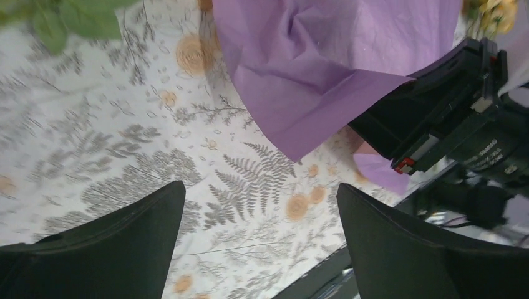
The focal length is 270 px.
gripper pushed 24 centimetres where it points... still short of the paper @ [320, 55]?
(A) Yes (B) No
(B)
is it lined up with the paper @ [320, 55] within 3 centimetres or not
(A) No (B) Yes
(A)
